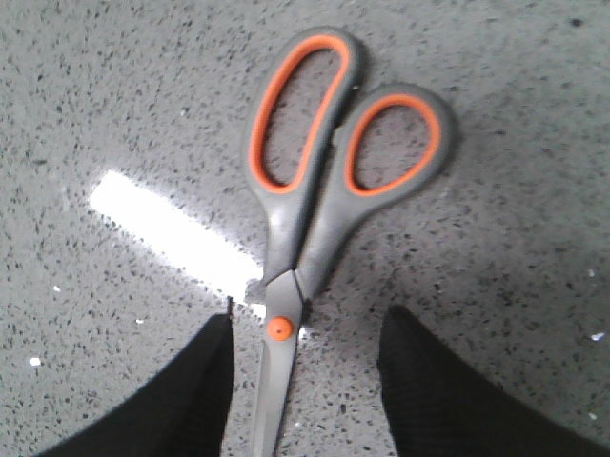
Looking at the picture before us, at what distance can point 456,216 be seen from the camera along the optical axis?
0.187m

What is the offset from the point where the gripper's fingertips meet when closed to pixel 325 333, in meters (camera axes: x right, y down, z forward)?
(0.006, 0.016, 0.076)

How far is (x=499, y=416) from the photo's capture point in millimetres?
69

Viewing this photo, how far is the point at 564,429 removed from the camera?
0.064 metres

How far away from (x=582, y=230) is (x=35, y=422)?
0.242 m

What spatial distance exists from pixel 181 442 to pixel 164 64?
0.167 meters

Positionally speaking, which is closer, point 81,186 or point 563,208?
point 563,208

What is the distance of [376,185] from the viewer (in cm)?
18.9

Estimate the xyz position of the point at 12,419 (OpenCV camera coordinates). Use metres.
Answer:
(-0.131, 0.089, 0.207)

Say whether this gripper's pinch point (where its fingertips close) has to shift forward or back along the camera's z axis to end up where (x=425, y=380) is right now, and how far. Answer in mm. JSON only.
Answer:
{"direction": "back", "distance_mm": 36}

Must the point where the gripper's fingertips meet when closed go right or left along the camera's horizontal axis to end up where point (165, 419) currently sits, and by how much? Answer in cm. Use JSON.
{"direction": "left", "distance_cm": 2.2}

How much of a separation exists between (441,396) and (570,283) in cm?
13.4

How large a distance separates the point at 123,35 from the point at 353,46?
0.326ft

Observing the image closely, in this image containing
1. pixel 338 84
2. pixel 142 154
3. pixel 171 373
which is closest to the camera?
pixel 171 373

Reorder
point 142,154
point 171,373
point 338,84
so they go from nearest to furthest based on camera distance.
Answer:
point 171,373 → point 338,84 → point 142,154

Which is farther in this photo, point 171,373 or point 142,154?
point 142,154

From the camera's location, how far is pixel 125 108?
200mm

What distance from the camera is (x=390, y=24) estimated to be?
7.40 inches

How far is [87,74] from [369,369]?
6.79 inches

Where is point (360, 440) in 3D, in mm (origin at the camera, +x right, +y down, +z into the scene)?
(21, 91, 192)

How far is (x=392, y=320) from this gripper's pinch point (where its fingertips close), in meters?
0.024

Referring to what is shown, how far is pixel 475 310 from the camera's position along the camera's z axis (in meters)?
0.186

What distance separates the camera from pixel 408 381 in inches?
3.61

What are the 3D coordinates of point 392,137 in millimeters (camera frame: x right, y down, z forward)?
(34, -33, 188)

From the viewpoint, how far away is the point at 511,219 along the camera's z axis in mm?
184

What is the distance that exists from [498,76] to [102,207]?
0.562 ft
